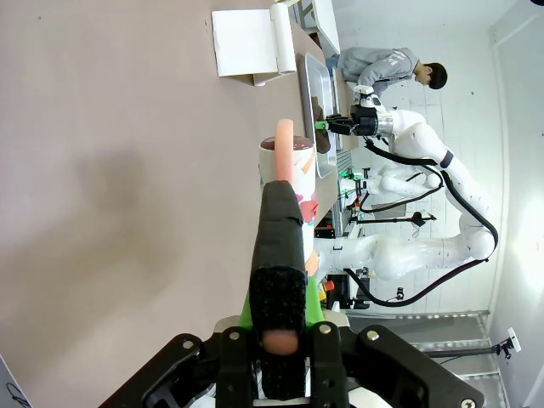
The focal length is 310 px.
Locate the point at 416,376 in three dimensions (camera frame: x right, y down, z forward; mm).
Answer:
(42, 48, 79)

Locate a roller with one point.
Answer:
(289, 158)

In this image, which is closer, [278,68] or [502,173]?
[278,68]

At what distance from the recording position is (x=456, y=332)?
12.144 feet

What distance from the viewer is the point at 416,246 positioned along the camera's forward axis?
990 mm

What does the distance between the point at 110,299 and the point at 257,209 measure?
31.4 cm

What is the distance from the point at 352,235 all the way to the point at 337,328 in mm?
2618

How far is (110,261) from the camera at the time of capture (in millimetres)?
225

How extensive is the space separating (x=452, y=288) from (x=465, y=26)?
12.068 ft

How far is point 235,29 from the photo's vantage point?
14.86 inches

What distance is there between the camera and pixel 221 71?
388 mm

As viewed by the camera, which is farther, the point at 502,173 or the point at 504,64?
the point at 502,173

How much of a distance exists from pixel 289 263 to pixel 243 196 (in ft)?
1.211

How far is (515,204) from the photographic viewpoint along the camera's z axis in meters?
3.052

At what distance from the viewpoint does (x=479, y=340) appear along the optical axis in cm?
343.9

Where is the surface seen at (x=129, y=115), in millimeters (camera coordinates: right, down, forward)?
(-135, -95, 245)

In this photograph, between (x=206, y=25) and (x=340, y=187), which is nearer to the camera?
(x=206, y=25)

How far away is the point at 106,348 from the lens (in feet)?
0.695
